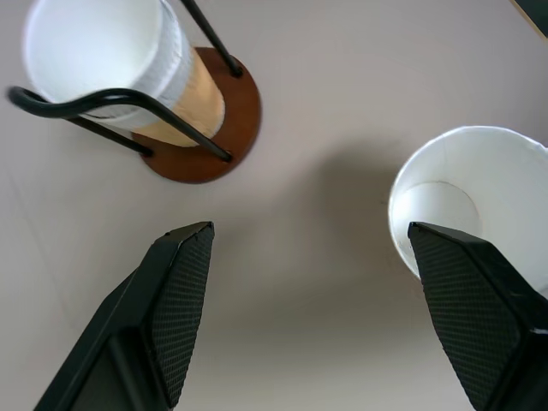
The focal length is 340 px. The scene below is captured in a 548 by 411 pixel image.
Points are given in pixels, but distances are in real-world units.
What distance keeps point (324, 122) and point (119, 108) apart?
14.0cm

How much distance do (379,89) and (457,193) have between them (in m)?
0.089

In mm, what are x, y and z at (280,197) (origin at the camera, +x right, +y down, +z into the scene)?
(4, -7, 242)

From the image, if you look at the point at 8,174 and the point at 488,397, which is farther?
the point at 8,174

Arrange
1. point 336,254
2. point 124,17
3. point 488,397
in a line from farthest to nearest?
point 336,254
point 124,17
point 488,397

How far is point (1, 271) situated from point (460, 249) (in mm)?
342

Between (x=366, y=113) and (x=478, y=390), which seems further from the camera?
(x=366, y=113)

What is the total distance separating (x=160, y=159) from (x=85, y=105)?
0.393 feet

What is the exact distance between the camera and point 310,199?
0.238m

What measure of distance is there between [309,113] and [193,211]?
11.1cm

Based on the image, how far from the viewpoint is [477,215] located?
0.218 m

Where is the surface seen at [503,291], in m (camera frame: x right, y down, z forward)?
(0.043, 0.016, 0.064)

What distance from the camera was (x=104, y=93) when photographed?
0.133 m

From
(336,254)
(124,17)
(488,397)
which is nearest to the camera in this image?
(488,397)

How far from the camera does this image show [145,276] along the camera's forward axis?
6.8cm

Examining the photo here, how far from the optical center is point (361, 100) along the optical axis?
237 millimetres

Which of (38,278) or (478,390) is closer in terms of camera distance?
(478,390)

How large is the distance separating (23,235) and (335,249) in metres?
0.255

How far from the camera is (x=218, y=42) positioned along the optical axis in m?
0.218

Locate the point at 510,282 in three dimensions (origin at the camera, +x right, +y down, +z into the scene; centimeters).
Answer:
(4.6, 1.5, 6.6)

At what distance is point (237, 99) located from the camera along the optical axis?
245 mm

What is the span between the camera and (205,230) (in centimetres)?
9.8

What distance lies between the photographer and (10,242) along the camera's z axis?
280 millimetres
